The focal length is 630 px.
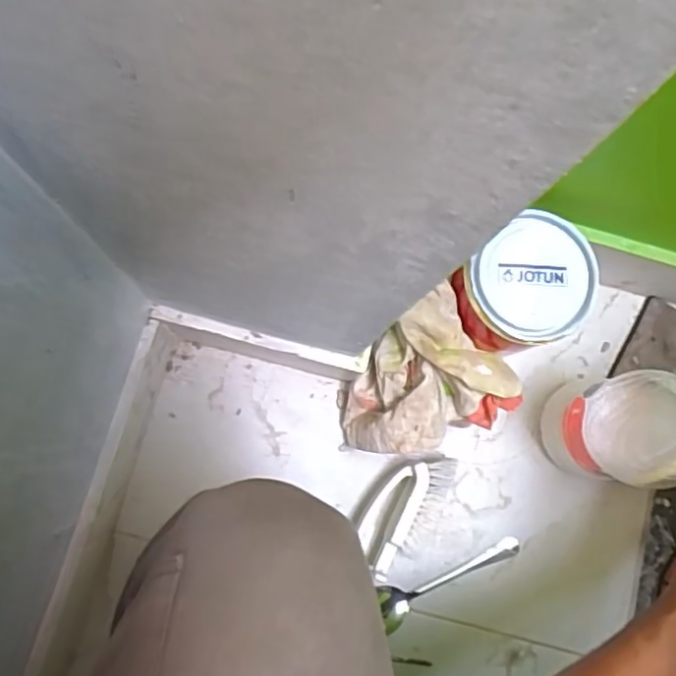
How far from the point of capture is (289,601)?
24.6 cm

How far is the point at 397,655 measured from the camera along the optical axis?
569mm

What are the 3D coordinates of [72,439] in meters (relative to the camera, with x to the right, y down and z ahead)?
(-0.171, 0.065, 0.403)

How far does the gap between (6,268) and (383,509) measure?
16.50 inches

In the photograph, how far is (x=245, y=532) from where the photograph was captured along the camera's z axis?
10.37 inches

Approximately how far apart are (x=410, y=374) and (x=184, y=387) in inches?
8.38

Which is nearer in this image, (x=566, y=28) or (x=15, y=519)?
(x=566, y=28)

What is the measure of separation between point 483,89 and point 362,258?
130 mm

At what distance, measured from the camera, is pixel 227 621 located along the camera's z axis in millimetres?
242

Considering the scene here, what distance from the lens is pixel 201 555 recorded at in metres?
0.26

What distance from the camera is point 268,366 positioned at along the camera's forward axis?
23.63 inches

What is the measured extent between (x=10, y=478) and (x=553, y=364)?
1.621 ft

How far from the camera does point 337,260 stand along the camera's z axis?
0.26 m

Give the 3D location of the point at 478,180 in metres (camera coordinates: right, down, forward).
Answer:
(0.035, -0.039, 0.156)

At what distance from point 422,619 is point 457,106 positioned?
54.8cm

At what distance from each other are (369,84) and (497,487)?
0.54 meters

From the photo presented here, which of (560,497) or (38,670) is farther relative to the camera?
(560,497)

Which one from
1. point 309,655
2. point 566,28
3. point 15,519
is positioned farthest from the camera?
point 15,519

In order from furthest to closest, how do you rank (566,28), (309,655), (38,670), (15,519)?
(38,670)
(15,519)
(309,655)
(566,28)

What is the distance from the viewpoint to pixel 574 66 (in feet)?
0.35

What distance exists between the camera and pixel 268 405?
59.4 centimetres

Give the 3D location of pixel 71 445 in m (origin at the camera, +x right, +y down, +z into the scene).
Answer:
(-0.172, 0.069, 0.404)

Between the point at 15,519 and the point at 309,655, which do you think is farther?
the point at 15,519
